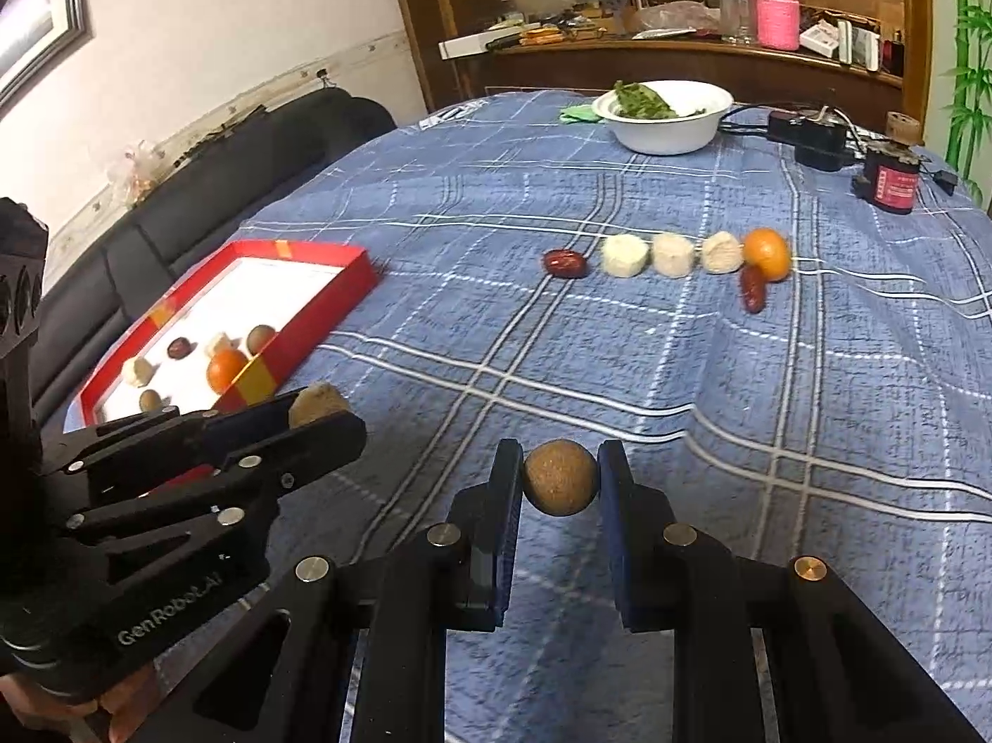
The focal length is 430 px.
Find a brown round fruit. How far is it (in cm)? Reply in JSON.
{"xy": [561, 471], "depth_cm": 10.5}
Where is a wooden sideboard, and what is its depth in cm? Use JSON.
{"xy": [756, 74], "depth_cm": 58.8}
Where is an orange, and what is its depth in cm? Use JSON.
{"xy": [764, 249], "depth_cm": 22.7}
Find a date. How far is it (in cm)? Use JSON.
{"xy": [752, 280], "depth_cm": 22.3}
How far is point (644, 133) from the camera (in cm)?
37.8
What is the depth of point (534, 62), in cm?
88.1
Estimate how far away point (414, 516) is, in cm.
16.6
